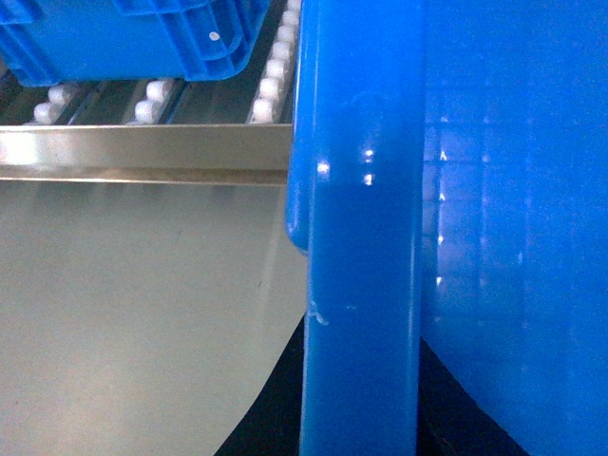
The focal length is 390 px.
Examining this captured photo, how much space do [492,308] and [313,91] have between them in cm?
16.9

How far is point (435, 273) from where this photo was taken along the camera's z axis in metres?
0.19

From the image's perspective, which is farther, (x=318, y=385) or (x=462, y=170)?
(x=462, y=170)

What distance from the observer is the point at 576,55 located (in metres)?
0.21

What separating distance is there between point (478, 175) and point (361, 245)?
0.548 ft

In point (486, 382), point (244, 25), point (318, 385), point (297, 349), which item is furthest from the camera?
point (244, 25)

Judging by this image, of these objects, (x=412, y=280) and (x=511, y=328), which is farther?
(x=511, y=328)

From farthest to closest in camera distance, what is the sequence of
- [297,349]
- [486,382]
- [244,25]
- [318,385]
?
1. [244,25]
2. [486,382]
3. [297,349]
4. [318,385]

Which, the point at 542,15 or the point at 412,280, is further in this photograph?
the point at 542,15

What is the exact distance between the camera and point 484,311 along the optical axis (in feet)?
0.63

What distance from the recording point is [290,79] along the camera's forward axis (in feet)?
1.50

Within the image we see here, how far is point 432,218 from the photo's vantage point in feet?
0.63

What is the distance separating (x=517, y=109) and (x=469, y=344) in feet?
0.42

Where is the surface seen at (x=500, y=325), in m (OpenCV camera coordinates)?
(0.094, 0.045, 0.191)

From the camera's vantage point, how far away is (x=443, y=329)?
18.7 cm

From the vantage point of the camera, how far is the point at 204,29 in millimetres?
416

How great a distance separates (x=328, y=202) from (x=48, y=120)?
573 millimetres

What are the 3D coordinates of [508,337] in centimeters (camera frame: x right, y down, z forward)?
(9.7, 5.1, 19.0)

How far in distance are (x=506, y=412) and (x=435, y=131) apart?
0.14 m

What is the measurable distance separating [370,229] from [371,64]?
2.8 centimetres

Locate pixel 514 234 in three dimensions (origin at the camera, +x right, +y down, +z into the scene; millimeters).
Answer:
(107, -1, 203)

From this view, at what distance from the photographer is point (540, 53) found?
21.0 cm

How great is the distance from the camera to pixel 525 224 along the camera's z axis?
7.97 inches
